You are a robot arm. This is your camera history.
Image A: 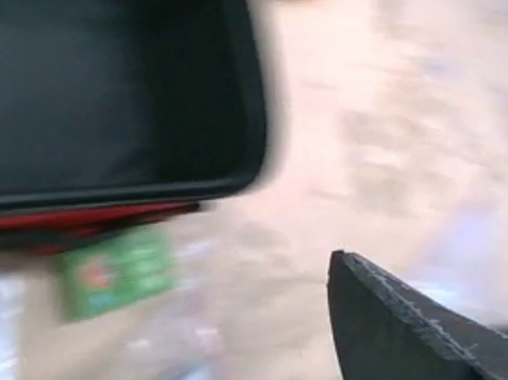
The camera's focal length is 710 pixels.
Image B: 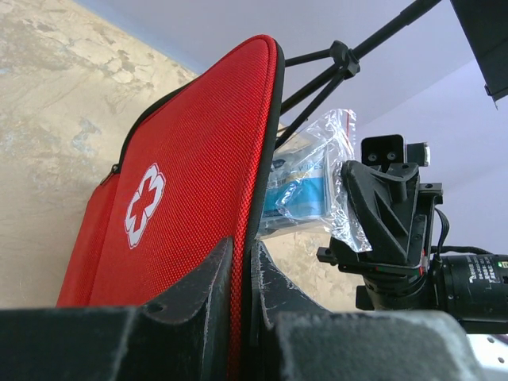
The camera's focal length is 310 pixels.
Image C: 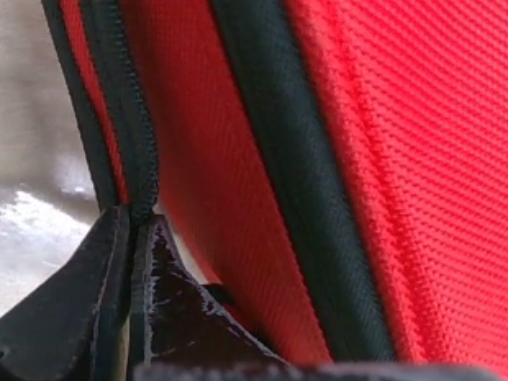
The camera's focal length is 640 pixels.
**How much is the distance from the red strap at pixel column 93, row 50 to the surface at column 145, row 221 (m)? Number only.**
0.038

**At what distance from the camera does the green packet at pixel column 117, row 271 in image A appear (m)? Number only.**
0.329

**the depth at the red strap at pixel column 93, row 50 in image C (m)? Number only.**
0.126

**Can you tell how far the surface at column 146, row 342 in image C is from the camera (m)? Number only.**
0.079

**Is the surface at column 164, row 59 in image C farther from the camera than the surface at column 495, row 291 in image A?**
No.

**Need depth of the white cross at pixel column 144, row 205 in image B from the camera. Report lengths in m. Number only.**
0.219

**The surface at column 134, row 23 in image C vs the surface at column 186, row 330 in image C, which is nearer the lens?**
surface at column 186, row 330 in image C

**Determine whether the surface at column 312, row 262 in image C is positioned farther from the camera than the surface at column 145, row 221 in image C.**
No.

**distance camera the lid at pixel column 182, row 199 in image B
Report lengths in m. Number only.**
0.181

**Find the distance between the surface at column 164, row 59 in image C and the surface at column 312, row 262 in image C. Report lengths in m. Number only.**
0.045

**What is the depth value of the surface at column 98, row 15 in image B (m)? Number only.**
0.541

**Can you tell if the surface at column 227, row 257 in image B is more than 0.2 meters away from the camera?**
No.

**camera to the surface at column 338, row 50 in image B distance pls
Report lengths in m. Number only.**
0.464

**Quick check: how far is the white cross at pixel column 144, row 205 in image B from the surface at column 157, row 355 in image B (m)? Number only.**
0.185

